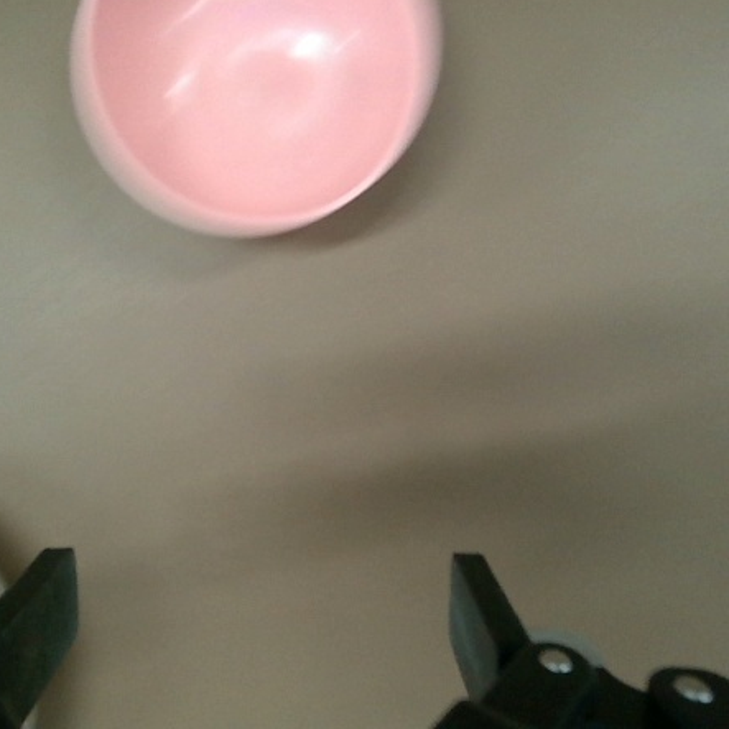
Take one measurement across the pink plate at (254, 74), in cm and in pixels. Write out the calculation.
True size ~ 14.3 cm
Edges: (73, 87), (433, 87)
Size in the image = 433 - 73 = 360 px
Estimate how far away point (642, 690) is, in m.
0.10
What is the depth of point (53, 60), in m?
0.30
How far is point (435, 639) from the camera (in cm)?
31.0
